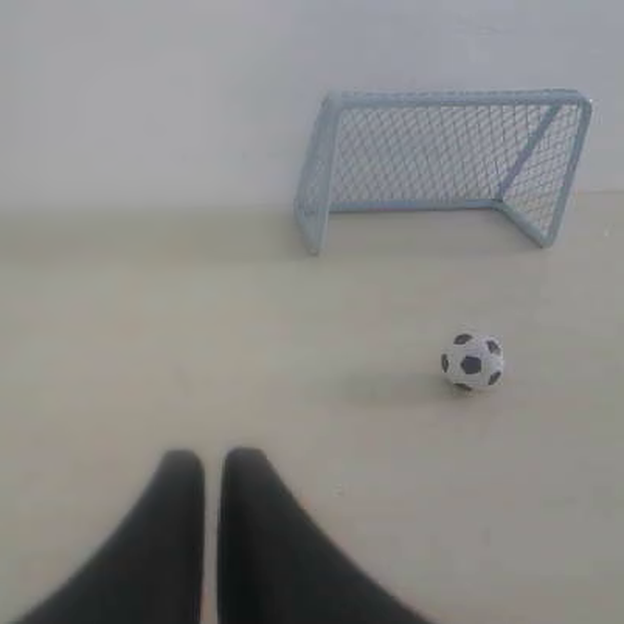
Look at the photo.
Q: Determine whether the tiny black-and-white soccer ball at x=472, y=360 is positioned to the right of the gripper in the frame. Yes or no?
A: yes
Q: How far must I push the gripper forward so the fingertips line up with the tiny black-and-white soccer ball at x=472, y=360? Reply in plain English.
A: Still 311 mm.
